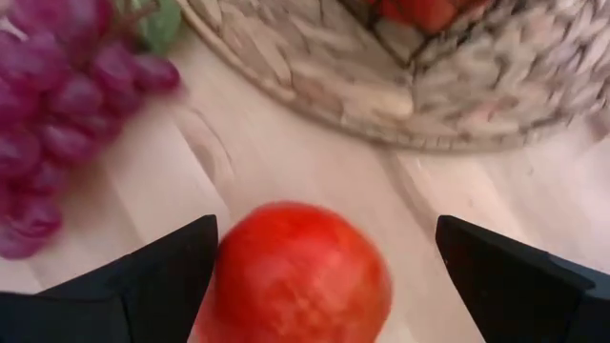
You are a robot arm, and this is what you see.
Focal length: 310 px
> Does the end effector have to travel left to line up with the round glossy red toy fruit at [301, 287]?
Yes.
